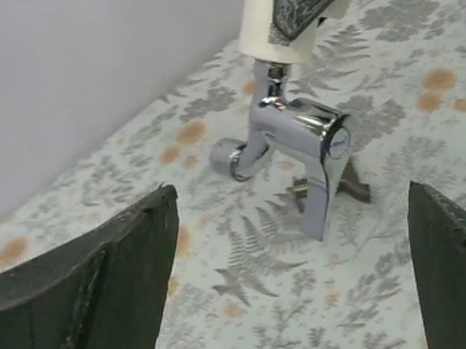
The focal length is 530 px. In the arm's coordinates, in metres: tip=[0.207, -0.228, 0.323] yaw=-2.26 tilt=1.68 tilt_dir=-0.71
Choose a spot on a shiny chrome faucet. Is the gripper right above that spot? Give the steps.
Shiny chrome faucet: pixel (305, 130)
Going straight down, the gripper lands: below the image
Offset right in the image ≈ -0.010 m
Offset up in the image ≈ 0.085 m
Image right, in the arm's axes = (cos(yaw), sin(yaw)) = (cos(-2.26), sin(-2.26)) = (-0.636, -0.772)
Image up, in the arm's axes = (-sin(yaw), cos(yaw)) = (0.772, -0.636)
Move = offset right × image right + offset up × image up = -0.010 × (-0.636, -0.772) + 0.085 × (0.772, -0.636) = (0.072, -0.046) m
New position = tip + move = (0.207, -0.228) + (0.072, -0.046) = (0.279, -0.274) m
Length of the move = √(0.072² + (-0.046)²) = 0.085 m
Lined up (within 0.02 m)? 0.085 ≥ 0.02, so no
